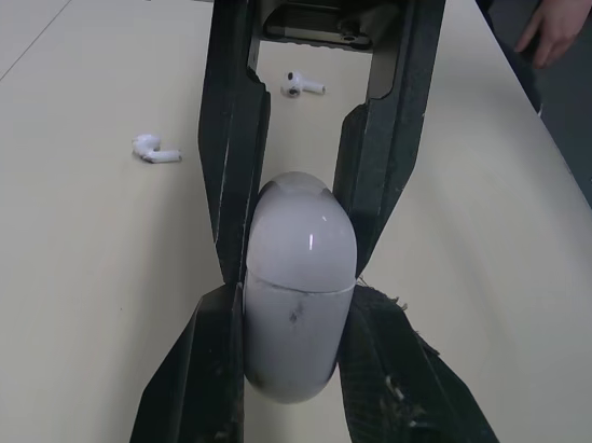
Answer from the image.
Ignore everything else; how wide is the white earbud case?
1.9 centimetres
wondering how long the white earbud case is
4.8 centimetres
